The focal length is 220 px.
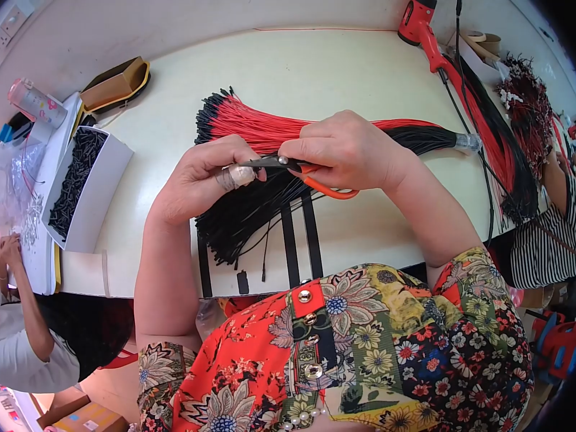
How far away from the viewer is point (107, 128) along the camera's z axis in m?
0.36

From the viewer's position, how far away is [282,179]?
31.2 cm

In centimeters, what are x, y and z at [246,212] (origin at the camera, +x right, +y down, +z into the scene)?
(-5.7, -0.5, 30.0)

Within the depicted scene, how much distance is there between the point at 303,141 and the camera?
0.18m

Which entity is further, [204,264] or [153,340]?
[204,264]

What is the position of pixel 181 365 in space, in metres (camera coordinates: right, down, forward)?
(-0.122, 0.180, 0.196)

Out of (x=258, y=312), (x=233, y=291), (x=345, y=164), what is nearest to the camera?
(x=345, y=164)

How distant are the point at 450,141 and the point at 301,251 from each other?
345mm

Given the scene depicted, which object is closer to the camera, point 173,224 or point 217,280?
point 173,224

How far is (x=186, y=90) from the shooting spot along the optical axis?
1.201ft

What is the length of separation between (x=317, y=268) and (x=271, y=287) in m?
0.07

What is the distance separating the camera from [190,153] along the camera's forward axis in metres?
0.19

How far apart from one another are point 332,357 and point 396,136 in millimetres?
317

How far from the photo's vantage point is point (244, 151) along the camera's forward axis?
0.19 metres

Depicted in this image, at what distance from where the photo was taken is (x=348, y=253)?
31.1 centimetres

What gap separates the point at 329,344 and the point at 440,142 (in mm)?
371

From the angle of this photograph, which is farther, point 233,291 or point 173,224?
point 233,291

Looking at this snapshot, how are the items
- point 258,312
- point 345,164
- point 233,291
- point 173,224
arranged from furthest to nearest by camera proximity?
point 233,291, point 258,312, point 173,224, point 345,164

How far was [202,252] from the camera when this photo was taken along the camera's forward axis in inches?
12.11

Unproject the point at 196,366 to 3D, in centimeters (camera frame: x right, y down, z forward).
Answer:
(-9.8, 16.9, 18.9)

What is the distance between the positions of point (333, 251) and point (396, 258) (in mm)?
105

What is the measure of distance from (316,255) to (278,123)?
0.21 metres

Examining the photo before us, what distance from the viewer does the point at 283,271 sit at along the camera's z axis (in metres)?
0.30
